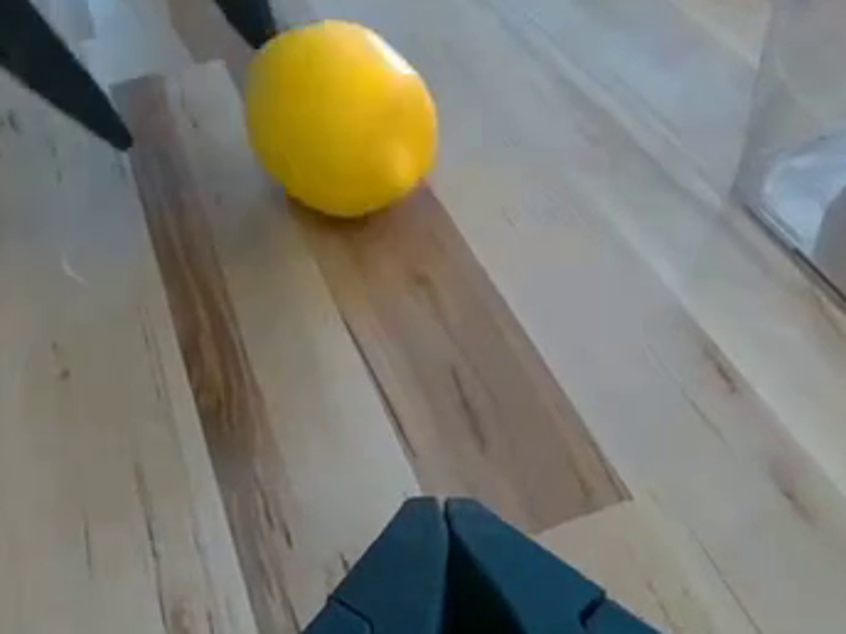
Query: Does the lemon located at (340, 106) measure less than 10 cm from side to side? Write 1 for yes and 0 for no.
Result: 1
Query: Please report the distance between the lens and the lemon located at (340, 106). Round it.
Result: 0.22 m
